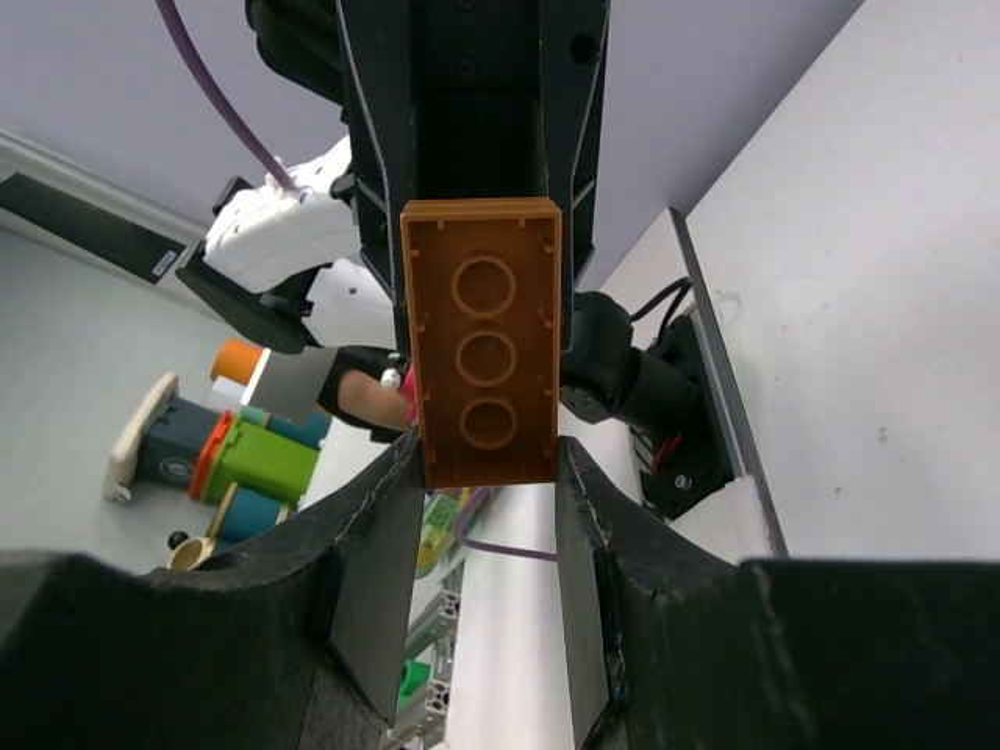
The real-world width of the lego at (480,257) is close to 31 millimetres.
